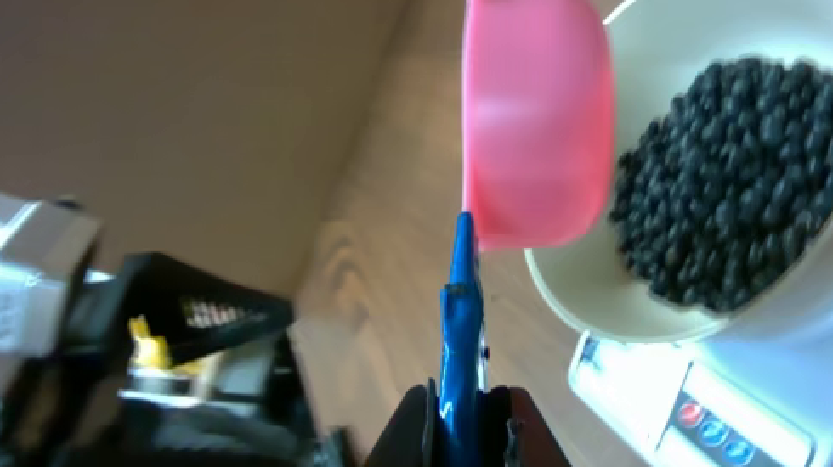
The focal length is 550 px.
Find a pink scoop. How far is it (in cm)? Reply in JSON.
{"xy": [536, 51], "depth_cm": 11.9}
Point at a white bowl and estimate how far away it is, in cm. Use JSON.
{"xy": [752, 0], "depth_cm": 23.3}
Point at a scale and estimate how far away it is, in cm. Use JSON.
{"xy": [740, 408], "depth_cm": 24.9}
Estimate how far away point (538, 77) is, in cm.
11.8
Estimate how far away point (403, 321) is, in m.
0.603
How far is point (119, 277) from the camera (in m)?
0.258
